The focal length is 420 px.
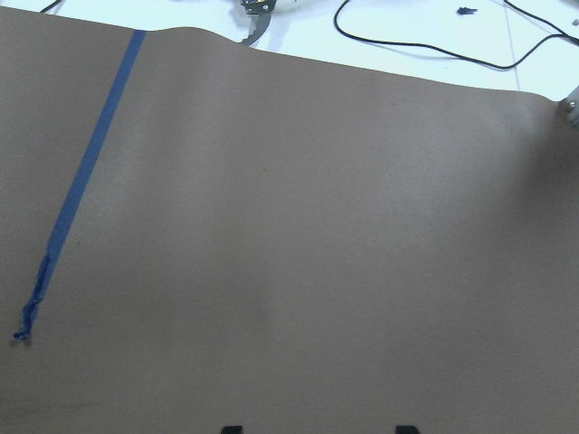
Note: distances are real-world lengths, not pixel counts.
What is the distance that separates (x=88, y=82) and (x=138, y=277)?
0.16 m

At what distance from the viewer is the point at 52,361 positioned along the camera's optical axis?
23.7 cm

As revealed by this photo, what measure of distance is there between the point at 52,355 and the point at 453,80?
50.7 cm

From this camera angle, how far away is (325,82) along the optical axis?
34.8 centimetres

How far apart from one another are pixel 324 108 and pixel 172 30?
144 mm

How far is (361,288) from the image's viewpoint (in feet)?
0.91

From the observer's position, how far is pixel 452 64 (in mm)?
531

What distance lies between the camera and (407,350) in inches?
10.31

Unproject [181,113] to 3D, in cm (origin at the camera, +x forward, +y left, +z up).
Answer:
(31.9, 8.2, 8.0)

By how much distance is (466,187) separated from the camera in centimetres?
32.0

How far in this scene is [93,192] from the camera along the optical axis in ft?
0.93

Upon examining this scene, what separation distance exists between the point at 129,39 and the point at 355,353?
0.982 ft

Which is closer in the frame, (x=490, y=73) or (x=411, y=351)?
(x=411, y=351)

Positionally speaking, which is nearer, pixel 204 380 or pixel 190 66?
pixel 204 380

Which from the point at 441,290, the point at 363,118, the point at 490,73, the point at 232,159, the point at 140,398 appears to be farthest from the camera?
the point at 490,73

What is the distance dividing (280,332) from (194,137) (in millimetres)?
154

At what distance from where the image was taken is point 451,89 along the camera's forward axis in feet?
1.18

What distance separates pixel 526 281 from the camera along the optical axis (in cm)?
29.2

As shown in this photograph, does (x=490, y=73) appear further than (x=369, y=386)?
Yes

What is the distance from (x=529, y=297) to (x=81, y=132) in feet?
1.10

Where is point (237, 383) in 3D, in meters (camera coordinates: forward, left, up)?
(0.243, 0.030, -0.095)

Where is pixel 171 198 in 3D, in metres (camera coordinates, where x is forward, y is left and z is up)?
(0.288, 0.081, 0.014)

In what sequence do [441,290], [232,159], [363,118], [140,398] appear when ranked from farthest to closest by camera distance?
[363,118]
[232,159]
[441,290]
[140,398]
